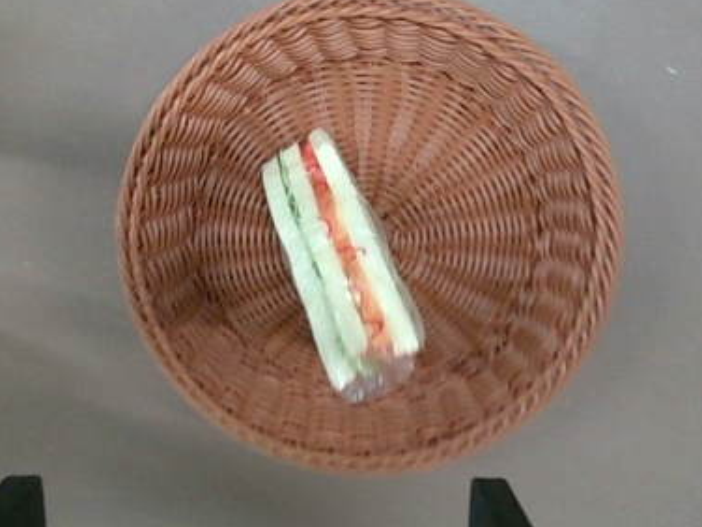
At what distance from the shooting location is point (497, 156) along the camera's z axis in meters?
0.45

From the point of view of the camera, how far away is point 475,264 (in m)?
0.47

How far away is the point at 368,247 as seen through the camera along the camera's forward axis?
386 mm

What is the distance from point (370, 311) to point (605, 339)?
0.21 m

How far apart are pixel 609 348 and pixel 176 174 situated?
1.011 feet

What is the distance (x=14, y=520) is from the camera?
5.19 inches

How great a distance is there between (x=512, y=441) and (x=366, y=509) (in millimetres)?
118

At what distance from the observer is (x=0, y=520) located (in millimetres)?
126

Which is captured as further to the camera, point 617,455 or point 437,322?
point 617,455

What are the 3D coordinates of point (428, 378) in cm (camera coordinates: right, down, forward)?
(5.1, 7.7, 48.7)

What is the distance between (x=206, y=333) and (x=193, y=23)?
195mm

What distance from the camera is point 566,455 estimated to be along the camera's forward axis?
52.2 centimetres

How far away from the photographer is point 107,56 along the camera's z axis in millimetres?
442

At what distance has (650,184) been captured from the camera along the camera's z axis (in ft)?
1.53

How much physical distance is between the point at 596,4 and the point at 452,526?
14.56 inches

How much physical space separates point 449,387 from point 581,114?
19.2 cm

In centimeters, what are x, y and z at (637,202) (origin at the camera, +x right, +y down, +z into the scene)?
(18.2, -3.9, 46.9)

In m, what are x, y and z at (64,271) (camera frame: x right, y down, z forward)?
(-0.195, 0.006, 0.483)

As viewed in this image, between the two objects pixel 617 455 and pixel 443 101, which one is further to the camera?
pixel 617 455

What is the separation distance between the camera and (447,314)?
47.5 centimetres

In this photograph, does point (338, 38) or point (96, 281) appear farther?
point (96, 281)

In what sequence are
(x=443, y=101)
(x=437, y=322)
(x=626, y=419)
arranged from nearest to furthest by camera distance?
(x=443, y=101)
(x=437, y=322)
(x=626, y=419)

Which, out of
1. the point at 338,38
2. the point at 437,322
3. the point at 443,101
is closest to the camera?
the point at 338,38
